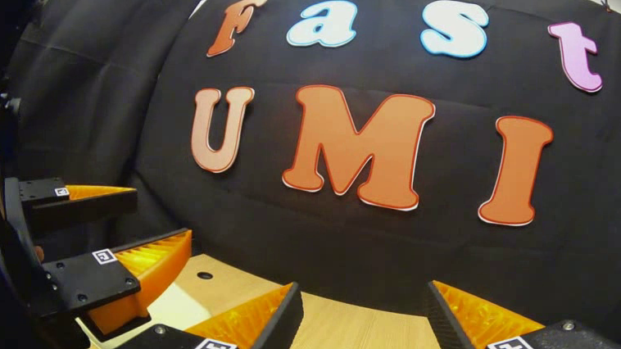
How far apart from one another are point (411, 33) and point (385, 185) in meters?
0.488

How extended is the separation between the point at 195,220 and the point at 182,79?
64.8 cm

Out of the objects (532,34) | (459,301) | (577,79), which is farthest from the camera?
(532,34)

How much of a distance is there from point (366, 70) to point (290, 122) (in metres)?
0.265

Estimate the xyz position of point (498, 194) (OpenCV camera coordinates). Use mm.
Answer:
(447, 58, 521)

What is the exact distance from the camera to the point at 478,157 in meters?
0.541

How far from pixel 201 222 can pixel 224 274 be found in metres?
0.219

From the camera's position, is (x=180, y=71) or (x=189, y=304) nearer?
(x=189, y=304)

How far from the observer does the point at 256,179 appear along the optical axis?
30.78 inches

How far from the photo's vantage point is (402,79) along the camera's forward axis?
614 millimetres

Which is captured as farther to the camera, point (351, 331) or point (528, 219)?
point (351, 331)

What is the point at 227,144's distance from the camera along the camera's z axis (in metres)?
0.821

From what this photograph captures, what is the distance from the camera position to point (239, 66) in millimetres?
840

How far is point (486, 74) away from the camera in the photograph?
523 mm

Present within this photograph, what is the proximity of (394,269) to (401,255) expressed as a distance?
0.052m

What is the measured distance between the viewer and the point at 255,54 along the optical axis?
819mm

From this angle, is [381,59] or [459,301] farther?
[381,59]

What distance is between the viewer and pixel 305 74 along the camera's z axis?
729mm

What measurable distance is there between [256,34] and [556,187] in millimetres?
1103

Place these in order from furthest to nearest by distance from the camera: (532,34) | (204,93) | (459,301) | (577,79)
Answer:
1. (204,93)
2. (532,34)
3. (577,79)
4. (459,301)

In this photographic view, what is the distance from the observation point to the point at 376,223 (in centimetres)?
64.6

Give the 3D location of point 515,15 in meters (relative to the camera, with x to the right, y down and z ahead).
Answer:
(0.565, -0.546, 0.459)

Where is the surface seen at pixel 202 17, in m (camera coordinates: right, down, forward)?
(-0.578, -0.839, 0.996)
